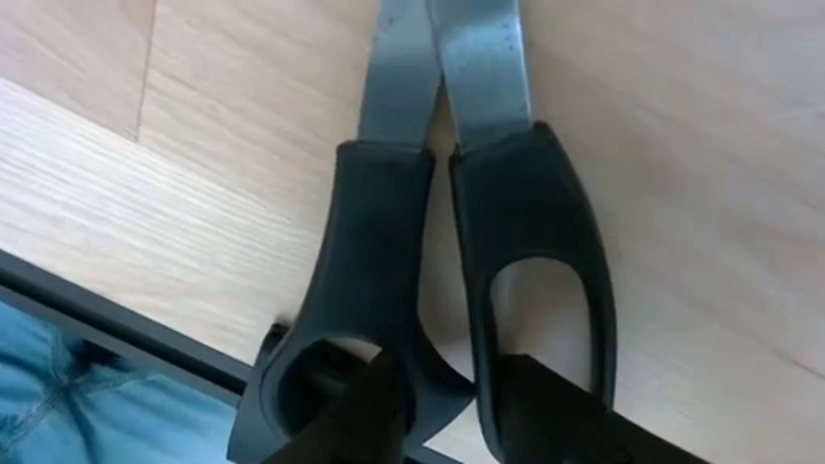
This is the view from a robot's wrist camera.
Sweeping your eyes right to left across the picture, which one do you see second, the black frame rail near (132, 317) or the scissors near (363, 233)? the black frame rail
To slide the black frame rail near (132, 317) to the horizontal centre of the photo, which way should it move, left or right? right
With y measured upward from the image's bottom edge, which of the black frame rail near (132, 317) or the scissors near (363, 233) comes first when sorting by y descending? the scissors
